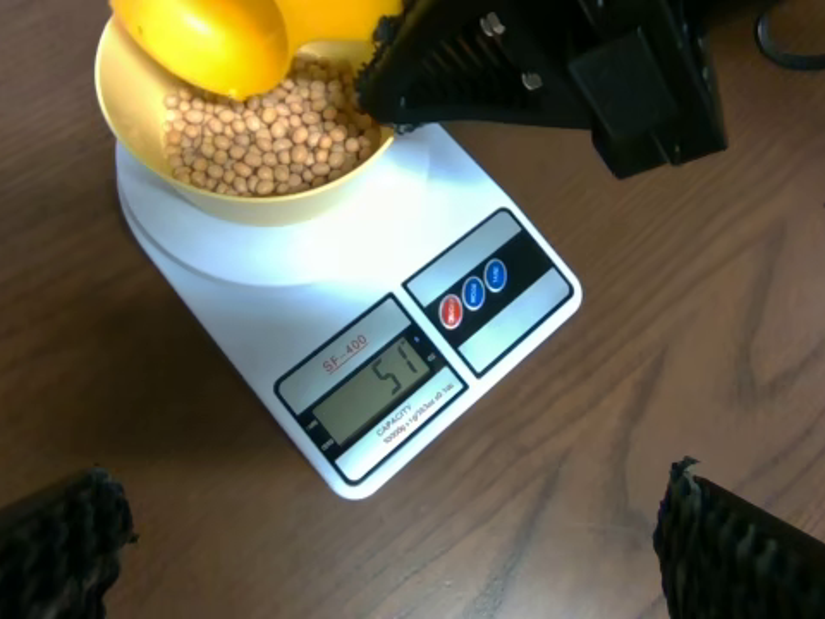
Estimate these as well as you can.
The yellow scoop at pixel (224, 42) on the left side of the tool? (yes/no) yes
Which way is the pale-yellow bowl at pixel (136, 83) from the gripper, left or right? left
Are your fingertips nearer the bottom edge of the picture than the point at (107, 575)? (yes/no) no
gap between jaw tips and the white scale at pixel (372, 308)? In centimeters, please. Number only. 16.0
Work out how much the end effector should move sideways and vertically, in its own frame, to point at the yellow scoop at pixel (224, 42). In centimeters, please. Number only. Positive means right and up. (-6.6, 7.1)
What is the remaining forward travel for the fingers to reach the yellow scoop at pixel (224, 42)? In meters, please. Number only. 0.162
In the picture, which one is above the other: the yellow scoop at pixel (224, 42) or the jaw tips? the yellow scoop at pixel (224, 42)
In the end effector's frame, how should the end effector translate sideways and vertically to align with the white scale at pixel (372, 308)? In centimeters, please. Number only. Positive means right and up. (-1.2, -3.8)
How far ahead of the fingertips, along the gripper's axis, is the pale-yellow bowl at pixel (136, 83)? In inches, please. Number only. 6.7
